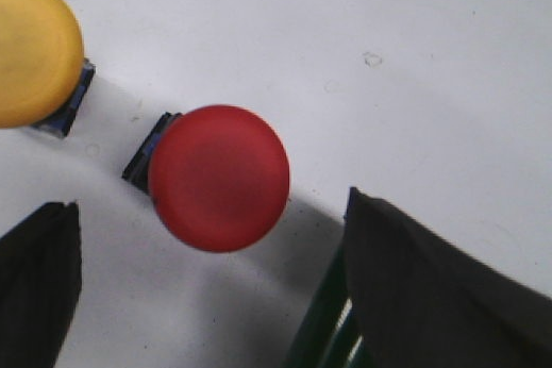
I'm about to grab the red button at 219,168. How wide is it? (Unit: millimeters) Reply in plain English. For the red button at 219,168, the width is 38 millimeters.
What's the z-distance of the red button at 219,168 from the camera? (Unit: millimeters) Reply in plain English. The red button at 219,168 lies at roughly 138 millimeters from the camera.
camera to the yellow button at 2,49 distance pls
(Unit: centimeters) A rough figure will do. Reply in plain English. From the lens, the yellow button at 2,49 is about 13 centimeters away.
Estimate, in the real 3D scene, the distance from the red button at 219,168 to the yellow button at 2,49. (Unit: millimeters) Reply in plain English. The distance from the red button at 219,168 to the yellow button at 2,49 is 62 millimeters.
